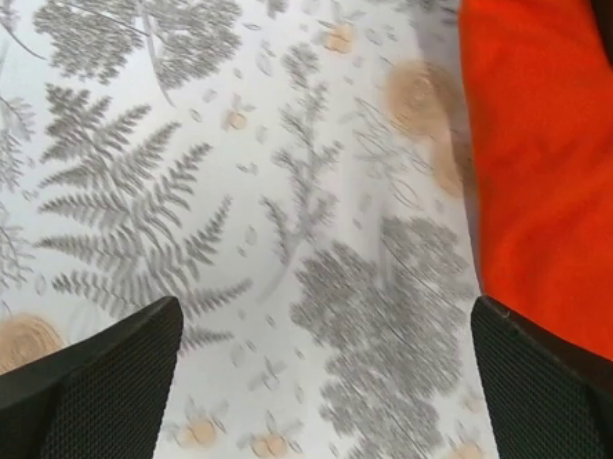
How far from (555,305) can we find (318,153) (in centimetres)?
13.6

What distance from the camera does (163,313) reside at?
0.445 feet

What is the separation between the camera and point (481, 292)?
0.266m

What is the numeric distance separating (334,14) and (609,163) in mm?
154

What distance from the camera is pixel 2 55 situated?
287mm

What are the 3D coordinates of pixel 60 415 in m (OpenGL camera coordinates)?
(-0.039, -0.029, -0.085)

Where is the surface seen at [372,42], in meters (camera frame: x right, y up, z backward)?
(0.034, 0.096, -0.277)

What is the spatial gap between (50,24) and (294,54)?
5.04 inches

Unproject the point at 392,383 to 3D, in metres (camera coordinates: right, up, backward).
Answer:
(0.043, -0.076, -0.265)

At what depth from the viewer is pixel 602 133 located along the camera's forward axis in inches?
9.89

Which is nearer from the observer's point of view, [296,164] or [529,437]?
[529,437]

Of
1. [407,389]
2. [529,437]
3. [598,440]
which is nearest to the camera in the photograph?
[598,440]

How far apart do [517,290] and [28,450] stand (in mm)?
227

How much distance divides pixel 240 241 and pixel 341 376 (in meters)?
0.084

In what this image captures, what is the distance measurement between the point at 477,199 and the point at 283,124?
104 mm

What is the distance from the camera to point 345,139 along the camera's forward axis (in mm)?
274

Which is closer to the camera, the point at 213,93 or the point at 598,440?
the point at 598,440

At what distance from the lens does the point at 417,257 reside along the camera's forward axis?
0.268 metres

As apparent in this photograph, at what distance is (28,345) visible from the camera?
276 mm

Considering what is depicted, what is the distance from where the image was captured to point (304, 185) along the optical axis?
0.898 feet

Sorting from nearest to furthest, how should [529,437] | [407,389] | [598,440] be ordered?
[598,440]
[529,437]
[407,389]

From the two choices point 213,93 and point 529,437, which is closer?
point 529,437

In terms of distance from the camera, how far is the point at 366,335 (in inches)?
10.52
